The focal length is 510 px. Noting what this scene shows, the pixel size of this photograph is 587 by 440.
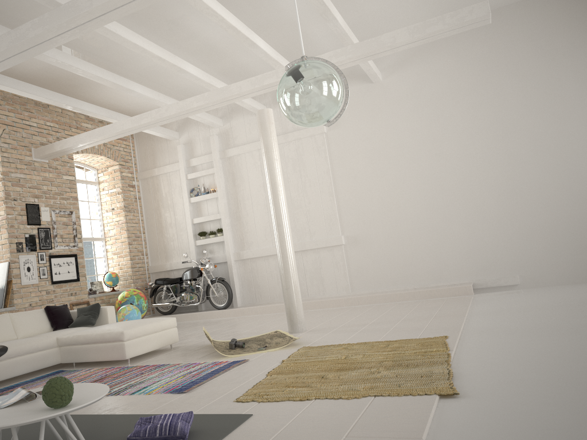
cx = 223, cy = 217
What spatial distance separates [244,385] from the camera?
13.6ft

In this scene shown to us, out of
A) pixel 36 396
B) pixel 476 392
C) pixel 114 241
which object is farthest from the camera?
pixel 114 241

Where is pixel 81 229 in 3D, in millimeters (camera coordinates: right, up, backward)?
(-3101, -265, -11209)

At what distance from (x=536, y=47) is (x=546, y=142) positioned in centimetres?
161

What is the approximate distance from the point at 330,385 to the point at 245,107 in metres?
7.23

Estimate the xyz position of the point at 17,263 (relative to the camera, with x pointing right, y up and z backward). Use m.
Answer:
(-3.52, -0.79, -8.75)

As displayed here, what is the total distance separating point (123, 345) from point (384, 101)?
6679 millimetres

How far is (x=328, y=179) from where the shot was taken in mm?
10090

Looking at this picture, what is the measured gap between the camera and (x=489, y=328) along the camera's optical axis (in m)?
5.31

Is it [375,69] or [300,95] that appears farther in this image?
[375,69]

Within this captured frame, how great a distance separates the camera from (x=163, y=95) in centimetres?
925

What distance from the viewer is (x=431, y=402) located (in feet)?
9.92

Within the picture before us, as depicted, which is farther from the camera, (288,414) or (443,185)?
(443,185)

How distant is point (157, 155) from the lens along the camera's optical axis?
1203 cm

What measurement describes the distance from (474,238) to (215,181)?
5.26 m

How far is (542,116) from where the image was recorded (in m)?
8.45

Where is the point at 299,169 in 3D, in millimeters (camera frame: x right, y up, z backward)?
(1553, 965, -10379)

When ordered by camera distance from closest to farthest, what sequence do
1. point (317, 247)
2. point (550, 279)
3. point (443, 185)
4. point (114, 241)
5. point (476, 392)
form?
point (476, 392)
point (550, 279)
point (443, 185)
point (317, 247)
point (114, 241)

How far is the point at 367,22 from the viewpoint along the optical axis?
8.65 m

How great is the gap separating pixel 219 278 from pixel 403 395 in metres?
7.43

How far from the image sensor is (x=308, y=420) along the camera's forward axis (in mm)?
3003

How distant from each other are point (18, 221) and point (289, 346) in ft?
18.0
